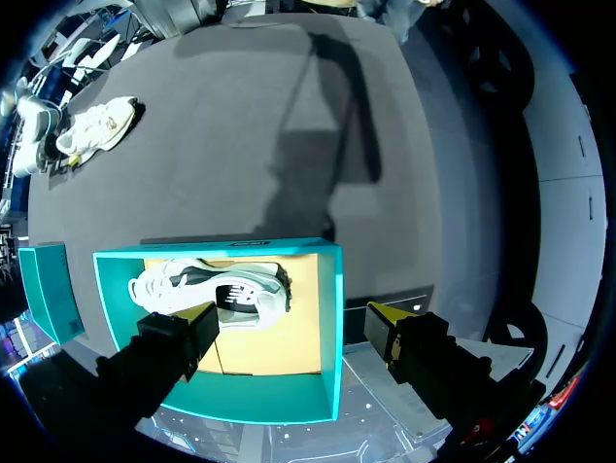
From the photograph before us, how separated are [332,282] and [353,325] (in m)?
0.19

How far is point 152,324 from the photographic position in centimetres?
5.8

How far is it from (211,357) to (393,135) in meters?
0.60

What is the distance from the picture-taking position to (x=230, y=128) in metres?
0.33

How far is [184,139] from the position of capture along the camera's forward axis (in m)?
0.32

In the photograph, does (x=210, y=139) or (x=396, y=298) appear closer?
(x=210, y=139)

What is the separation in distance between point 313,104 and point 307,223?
0.23 m

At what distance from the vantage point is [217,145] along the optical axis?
0.33 m

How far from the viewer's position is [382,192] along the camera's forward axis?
367mm

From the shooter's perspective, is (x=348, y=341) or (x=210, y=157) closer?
(x=210, y=157)

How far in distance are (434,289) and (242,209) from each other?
438 millimetres

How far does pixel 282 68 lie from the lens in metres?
0.34

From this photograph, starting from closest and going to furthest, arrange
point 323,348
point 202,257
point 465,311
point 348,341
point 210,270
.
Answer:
point 202,257
point 210,270
point 323,348
point 348,341
point 465,311

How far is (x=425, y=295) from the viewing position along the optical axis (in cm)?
38.7

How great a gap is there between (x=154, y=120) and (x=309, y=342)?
0.58 m

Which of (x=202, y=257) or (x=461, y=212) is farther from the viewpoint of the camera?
(x=461, y=212)

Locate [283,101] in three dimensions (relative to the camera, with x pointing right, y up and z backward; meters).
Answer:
(-0.046, 0.252, -0.340)

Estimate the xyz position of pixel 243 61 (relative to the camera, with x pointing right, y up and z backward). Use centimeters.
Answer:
(-14.0, 37.9, -32.5)

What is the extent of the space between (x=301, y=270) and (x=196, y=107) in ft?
1.29

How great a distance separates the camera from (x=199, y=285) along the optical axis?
0.799 ft

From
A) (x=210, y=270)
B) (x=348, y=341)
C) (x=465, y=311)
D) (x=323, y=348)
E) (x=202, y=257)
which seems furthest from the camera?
(x=465, y=311)

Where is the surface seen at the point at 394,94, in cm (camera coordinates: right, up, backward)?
(20.1, 31.0, -36.3)

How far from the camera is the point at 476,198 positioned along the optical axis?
0.40m
